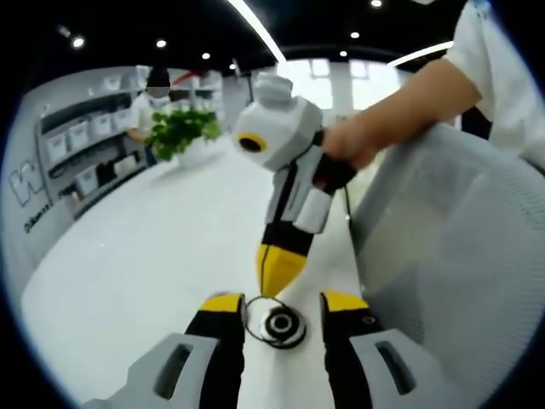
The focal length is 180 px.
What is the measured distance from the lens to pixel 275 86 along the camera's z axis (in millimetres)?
128

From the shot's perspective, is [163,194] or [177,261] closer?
[177,261]

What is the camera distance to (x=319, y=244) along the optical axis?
251 mm

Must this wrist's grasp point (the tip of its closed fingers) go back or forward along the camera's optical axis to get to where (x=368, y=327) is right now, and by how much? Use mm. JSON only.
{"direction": "back", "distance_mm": 54}

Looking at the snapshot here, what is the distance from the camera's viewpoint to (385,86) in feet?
11.26

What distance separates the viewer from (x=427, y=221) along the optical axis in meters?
0.16

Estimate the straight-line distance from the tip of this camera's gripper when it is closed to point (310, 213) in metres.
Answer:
0.06

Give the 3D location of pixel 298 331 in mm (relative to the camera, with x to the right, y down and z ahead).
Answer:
(18, 107, 133)

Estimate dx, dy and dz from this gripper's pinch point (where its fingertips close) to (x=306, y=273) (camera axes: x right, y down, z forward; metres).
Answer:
(0.031, 0.020, 0.094)

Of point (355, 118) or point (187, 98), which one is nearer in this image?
point (355, 118)

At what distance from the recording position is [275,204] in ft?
0.59

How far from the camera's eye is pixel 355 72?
347.3cm

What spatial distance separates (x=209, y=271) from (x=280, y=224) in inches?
5.68

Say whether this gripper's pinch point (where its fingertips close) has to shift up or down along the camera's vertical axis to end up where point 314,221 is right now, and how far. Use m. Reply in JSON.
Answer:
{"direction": "up", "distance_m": 0.049}

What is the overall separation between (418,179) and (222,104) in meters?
4.75

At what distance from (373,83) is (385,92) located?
402 millimetres

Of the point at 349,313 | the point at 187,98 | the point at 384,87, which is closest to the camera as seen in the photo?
the point at 349,313

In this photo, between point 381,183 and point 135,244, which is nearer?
point 381,183

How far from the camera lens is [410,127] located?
0.16m

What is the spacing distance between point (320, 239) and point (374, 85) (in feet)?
17.42

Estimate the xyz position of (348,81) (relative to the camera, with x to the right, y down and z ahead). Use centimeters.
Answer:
(185.3, -337.8, 364.5)

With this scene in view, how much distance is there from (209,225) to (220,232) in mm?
39

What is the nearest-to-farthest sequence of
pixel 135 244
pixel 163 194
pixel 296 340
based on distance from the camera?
pixel 296 340
pixel 135 244
pixel 163 194

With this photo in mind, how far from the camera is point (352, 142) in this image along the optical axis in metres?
0.17

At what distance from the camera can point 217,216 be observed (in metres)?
0.35

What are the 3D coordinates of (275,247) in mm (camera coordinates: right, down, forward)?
(-2, 30, 139)

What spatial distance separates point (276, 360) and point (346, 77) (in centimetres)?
532.5
